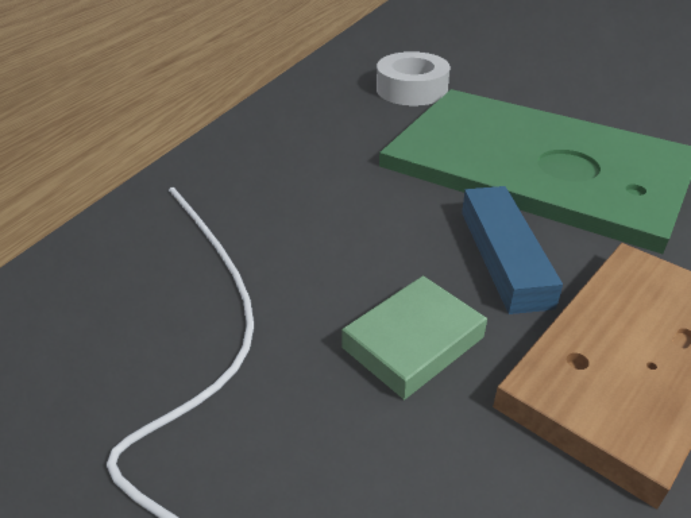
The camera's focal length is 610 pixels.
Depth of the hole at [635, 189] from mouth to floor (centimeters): 0.4
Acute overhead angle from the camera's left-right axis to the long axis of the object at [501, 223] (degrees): 83
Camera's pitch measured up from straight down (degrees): 50
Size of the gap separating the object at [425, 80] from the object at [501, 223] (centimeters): 13.6
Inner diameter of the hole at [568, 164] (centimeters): 3.6
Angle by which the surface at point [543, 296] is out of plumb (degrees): 0
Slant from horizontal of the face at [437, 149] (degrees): 0
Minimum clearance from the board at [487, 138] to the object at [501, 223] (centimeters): 0.5
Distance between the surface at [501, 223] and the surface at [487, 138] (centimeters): 9.9
